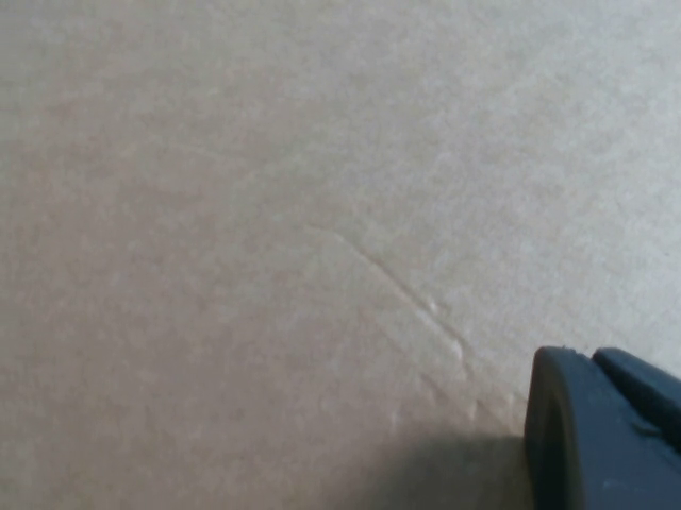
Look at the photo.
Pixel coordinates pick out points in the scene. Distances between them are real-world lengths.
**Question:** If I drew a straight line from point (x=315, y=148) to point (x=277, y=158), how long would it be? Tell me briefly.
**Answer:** 0.4 in or so.

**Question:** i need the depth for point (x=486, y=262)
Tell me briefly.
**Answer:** Depth: 5.4 in.

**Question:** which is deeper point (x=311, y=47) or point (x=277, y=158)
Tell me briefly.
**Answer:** Point (x=311, y=47).

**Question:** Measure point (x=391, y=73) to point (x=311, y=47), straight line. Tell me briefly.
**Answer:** About 0.9 in, straight-line.

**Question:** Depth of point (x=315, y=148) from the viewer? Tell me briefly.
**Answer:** I'd say 5.8 in.

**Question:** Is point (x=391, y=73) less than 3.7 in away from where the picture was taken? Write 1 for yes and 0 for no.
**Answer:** 0

